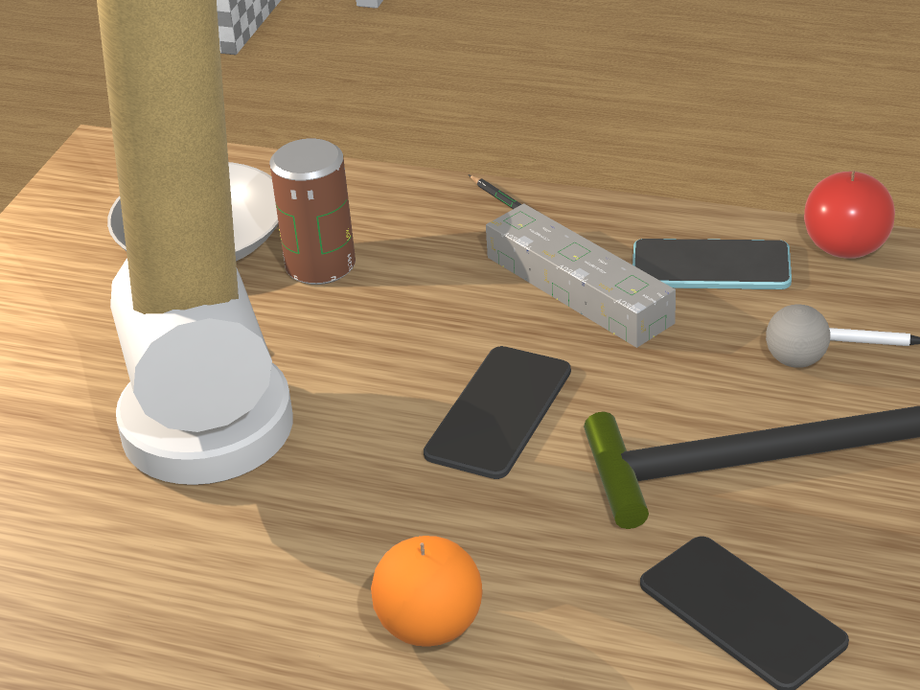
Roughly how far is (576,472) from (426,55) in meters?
2.38

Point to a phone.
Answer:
(715, 263)

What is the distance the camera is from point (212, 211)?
4.369 feet

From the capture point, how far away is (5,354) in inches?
62.82

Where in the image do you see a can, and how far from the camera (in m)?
[312,211], 1.595 m

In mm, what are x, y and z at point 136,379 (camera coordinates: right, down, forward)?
(-248, 26, 1371)

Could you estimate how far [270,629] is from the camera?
1315 millimetres

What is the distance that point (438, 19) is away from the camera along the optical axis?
12.515 ft

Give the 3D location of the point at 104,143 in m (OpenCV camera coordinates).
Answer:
(-0.372, -0.211, 1.870)

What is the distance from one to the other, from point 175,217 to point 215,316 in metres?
0.09

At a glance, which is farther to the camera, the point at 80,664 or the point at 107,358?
the point at 107,358

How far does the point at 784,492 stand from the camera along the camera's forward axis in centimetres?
139.7

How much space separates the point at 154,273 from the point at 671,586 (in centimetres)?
45.2

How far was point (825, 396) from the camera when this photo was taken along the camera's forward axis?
1.48 metres

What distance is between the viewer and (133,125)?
50.27 inches

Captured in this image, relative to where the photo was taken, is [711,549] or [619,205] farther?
[619,205]

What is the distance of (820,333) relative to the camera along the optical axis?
4.867 feet

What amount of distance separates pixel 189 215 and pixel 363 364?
0.930 ft
